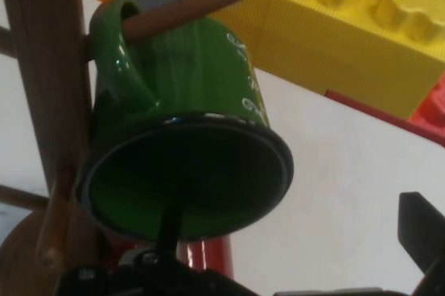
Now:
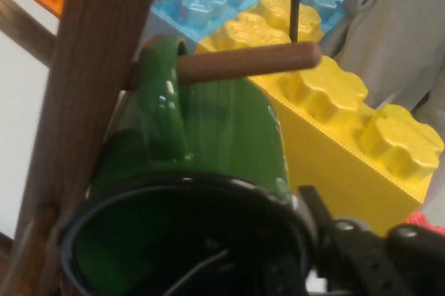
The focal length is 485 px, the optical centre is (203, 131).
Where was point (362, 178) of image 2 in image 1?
[385, 54]
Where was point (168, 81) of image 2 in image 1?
[119, 45]
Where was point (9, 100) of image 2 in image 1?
hidden
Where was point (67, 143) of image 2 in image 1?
[57, 117]
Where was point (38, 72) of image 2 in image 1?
hidden
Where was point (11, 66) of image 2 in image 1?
hidden
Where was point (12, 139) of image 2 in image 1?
hidden
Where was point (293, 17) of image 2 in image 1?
out of view
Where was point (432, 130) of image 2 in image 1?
out of view
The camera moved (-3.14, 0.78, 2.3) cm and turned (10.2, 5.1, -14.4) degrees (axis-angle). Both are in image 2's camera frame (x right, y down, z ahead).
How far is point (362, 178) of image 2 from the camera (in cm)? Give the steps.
Same point in image 1: (385, 54)
Lens distortion: small
Corrected for the turn = (385, 54) rotated by (-10.2, -5.1, 14.4) degrees = (339, 182)
Disparity in x = 339 − 362 = -23 px
Pixels from centre = 339 − 203 = 136 px
Depth = (focal length × move right − pixels from centre × move ahead) / disparity = (485 × (-3.14) − 136 × 2.3) / (-23) = (-1522.9 − 312.8) / (-23) = -1835.7 / (-23) = 79.8 cm
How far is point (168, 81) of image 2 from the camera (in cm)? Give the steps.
Same point in image 1: (119, 45)
Lens distortion: small
Corrected for the turn = (119, 45) rotated by (-10.2, -5.1, 14.4) degrees = (90, 107)
Disparity in x = 90 − 168 = -78 px
Pixels from centre = 90 − 203 = -113 px
Depth = (focal length × move right − pixels from centre × move ahead) / disparity = (485 × (-3.14) − (-113) × 2.3) / (-78) = (-1522.9 − (-259.9)) / (-78) = -1263 / (-78) = 16.2 cm
